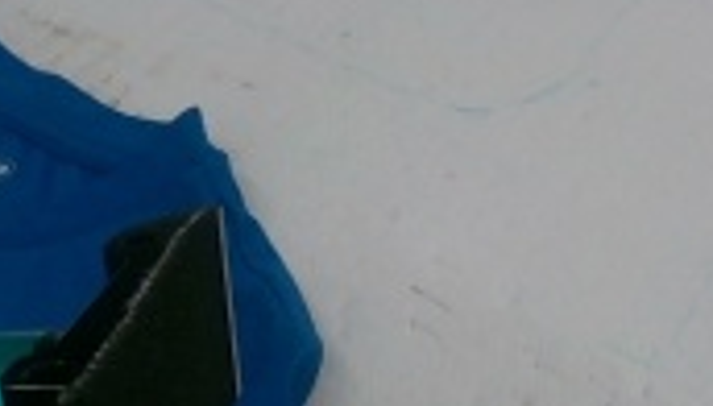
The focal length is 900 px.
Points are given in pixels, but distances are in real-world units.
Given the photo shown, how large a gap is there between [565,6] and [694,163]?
0.084 m

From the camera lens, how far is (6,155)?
0.288m

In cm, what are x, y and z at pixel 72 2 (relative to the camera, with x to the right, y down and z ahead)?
(-10.2, -7.3, 34.5)

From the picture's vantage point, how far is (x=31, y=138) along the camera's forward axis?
29.2 cm

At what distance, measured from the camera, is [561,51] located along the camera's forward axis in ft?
0.992

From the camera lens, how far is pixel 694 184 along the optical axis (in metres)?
0.258

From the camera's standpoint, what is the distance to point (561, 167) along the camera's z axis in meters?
0.267

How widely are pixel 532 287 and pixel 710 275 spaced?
4.9cm

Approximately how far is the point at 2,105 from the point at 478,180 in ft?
0.510

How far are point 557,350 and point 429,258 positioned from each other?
0.147ft

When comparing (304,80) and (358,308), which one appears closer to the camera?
(358,308)

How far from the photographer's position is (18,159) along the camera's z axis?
287 millimetres

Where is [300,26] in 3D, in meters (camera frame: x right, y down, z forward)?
(-0.019, -0.061, 0.323)

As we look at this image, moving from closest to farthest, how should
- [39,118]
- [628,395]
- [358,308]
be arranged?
[628,395] < [358,308] < [39,118]

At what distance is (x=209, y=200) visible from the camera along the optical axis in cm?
25.5

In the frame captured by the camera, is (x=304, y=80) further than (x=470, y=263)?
Yes

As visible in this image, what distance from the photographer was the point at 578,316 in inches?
9.09

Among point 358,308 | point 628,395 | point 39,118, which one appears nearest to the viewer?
point 628,395

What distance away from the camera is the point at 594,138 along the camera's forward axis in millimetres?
273

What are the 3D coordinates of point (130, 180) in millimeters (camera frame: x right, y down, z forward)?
(-64, -6, 266)

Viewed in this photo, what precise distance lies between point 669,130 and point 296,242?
0.119 m

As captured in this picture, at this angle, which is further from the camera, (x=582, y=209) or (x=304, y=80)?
(x=304, y=80)

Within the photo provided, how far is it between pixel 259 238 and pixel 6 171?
8.7cm
